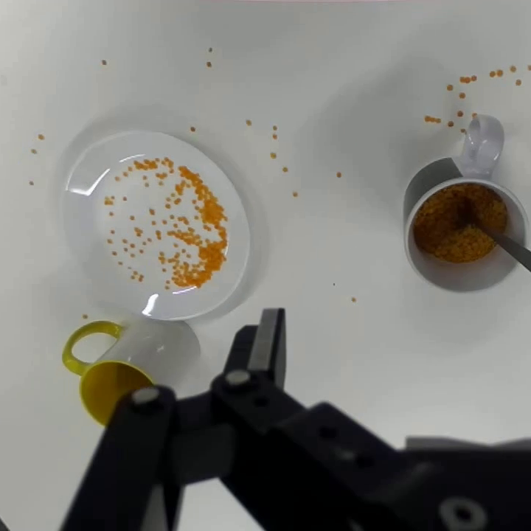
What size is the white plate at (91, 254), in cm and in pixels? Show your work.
Real size ≈ 18.6 cm
Edges: (117, 132), (197, 317)
Size in pixels = √((197 - 117)² + (317 - 132)²) = 202 px
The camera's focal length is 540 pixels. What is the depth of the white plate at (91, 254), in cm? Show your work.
Distance from the camera = focal length × real size / size in pixels = 540 × 18.6 / 202 = 49.7 cm
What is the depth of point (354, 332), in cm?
52.5
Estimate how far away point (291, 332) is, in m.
0.534
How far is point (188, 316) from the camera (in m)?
0.531
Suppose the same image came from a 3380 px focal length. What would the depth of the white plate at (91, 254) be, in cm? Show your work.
Distance from the camera = focal length × real size / size in pixels = 3380 × 18.6 / 202 = 311.2 cm
